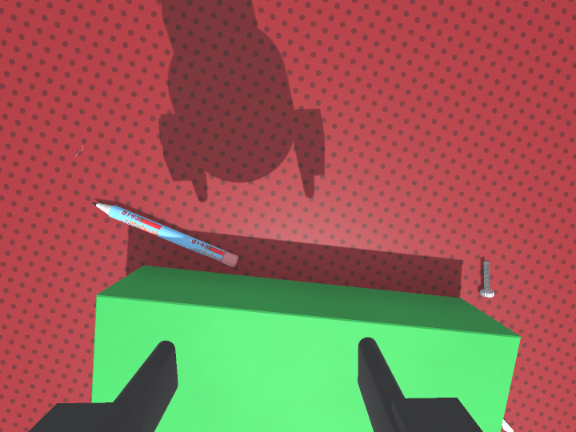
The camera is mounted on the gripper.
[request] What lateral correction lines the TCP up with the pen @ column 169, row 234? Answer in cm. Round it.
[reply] 8cm left
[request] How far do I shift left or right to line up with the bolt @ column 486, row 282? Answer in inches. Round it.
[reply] 7in right
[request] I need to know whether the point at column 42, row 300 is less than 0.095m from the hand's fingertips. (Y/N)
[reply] N
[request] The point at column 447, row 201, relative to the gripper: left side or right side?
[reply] right
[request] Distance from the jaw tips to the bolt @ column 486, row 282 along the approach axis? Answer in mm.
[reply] 120mm
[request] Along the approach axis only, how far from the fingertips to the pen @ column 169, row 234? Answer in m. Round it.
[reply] 0.11m
